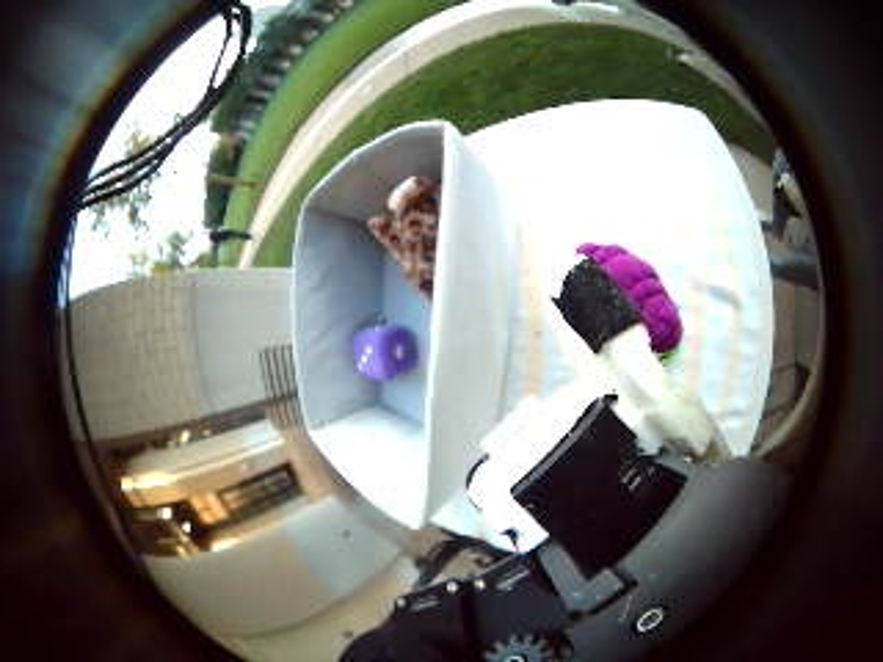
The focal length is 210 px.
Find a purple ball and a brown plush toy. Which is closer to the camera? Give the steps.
Purple ball: pixel (384, 348), depth ≈ 26.9 cm
Brown plush toy: pixel (407, 230), depth ≈ 17.0 cm
Comparison: 17.0 < 26.9
Answer: brown plush toy
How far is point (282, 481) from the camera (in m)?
3.974
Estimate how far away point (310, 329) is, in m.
0.261
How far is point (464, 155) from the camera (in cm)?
10.7
